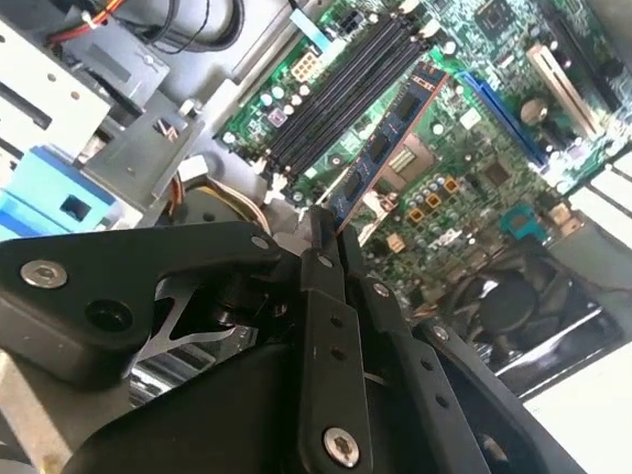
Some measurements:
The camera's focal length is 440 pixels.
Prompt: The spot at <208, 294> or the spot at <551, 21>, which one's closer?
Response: The spot at <208, 294>.

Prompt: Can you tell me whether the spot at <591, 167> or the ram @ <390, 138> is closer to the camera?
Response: The ram @ <390, 138>.

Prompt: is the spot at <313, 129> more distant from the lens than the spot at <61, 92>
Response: Yes.

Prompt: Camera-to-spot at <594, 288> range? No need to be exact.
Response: Approximately 0.29 m.

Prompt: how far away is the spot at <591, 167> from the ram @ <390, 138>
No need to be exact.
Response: Approximately 0.30 m.

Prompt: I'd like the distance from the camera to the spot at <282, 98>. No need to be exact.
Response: Approximately 0.32 m.

